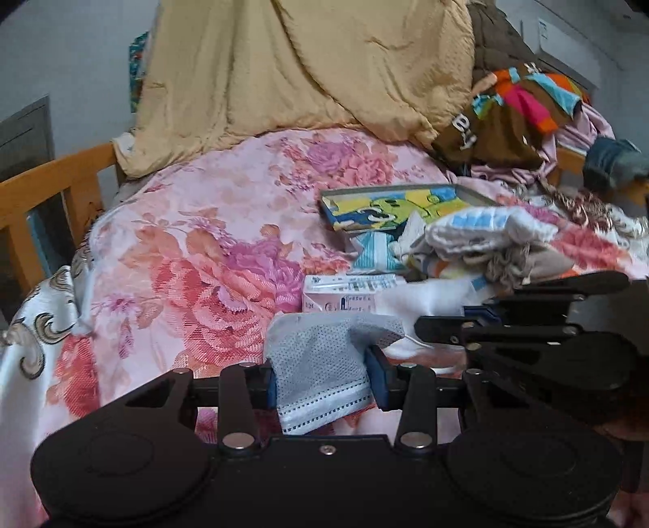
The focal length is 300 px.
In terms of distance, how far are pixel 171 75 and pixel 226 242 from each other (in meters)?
0.96

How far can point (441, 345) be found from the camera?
0.20m

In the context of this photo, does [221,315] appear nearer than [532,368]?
No

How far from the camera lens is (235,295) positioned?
0.25 meters

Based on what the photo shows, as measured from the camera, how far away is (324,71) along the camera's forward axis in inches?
33.46

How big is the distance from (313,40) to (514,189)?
0.85m

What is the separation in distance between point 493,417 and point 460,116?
91.8 cm

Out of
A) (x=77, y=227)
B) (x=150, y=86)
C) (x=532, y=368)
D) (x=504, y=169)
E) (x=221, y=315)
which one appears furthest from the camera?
(x=150, y=86)

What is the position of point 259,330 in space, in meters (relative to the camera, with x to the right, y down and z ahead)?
(-0.054, 0.039, 0.231)

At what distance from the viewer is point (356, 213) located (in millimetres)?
614

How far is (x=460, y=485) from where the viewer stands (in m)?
0.04

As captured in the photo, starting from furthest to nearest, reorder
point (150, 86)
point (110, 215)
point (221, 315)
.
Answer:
point (150, 86) → point (110, 215) → point (221, 315)

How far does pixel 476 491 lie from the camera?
0.134 feet

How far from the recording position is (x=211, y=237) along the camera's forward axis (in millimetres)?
333

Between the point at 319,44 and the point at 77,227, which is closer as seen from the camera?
the point at 77,227

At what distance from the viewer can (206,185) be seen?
47.7cm

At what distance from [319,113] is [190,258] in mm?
700

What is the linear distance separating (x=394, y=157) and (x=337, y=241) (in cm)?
44.0

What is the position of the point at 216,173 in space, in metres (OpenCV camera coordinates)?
(-0.235, -0.225, 0.584)

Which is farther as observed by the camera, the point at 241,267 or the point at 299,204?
the point at 299,204

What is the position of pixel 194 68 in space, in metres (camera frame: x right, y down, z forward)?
(-0.487, -0.770, 0.828)

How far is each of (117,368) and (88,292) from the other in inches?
2.79

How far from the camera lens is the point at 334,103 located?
828 millimetres
